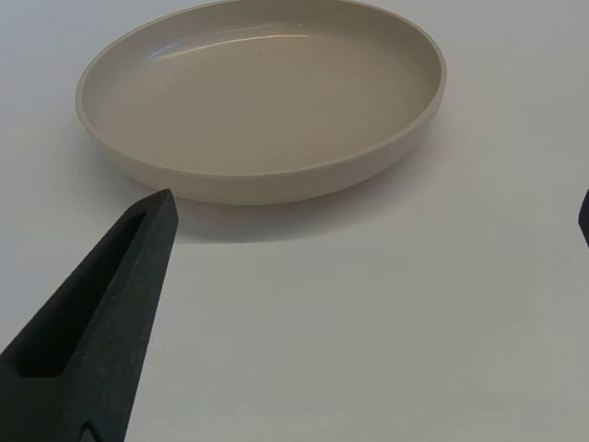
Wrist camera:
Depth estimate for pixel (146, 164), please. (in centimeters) 25.3 cm
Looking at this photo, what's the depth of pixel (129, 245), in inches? 4.1 in
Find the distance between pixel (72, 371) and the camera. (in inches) 3.0 in
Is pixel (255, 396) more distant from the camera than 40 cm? No
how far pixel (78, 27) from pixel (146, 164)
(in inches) 10.9 in
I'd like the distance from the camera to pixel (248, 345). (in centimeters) 21.5 cm
